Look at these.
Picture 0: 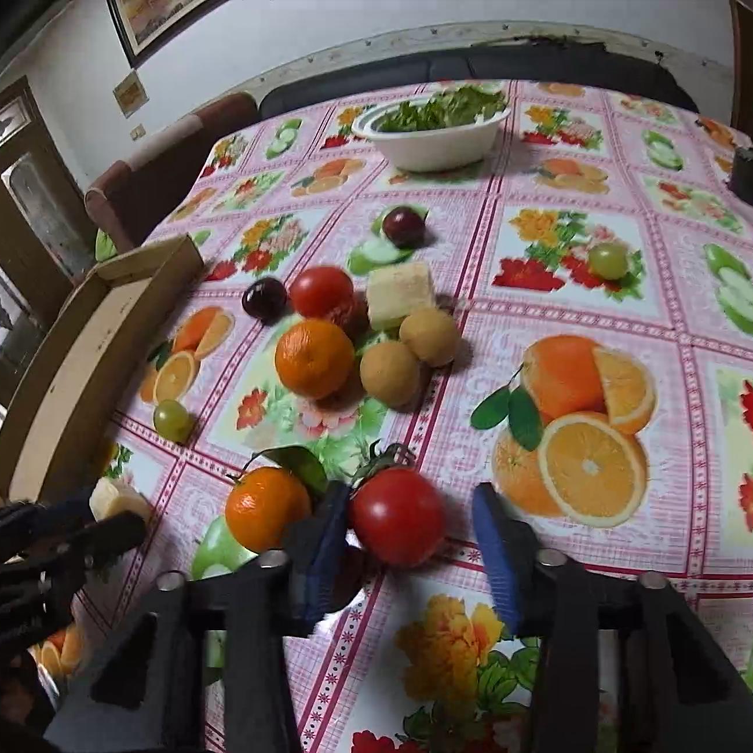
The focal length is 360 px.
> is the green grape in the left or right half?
left
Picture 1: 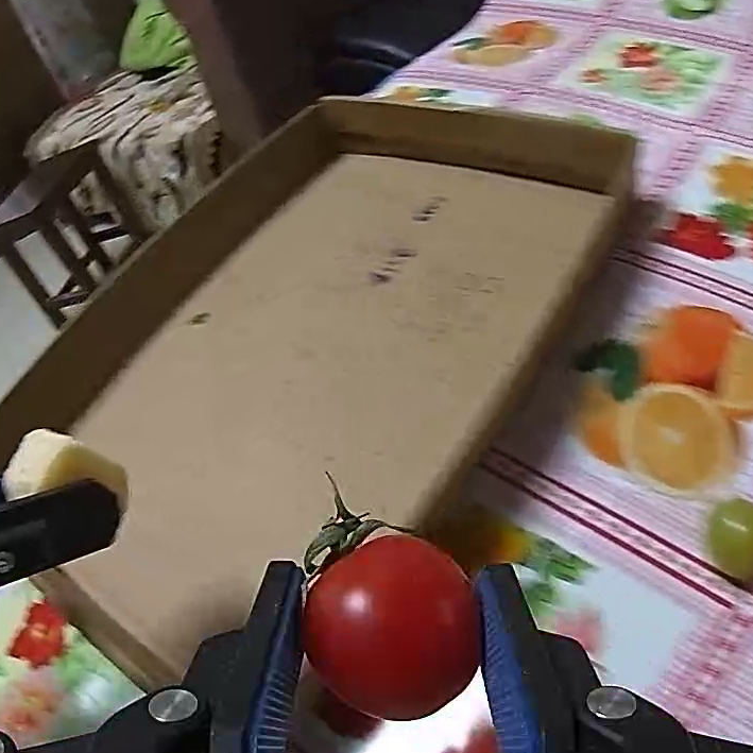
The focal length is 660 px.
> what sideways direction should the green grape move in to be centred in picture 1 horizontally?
left
